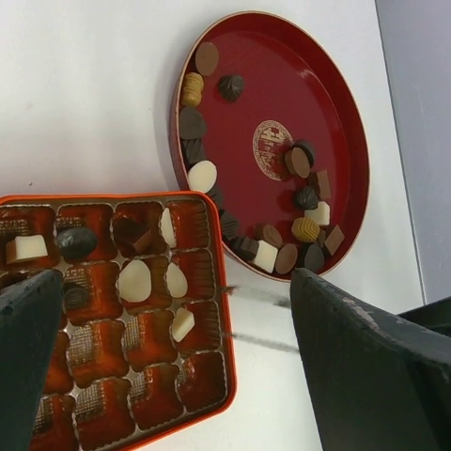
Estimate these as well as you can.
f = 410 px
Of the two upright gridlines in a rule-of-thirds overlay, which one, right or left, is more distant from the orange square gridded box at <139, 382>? right
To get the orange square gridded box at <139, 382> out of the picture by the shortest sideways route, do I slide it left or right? left
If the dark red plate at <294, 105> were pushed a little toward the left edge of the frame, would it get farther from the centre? no
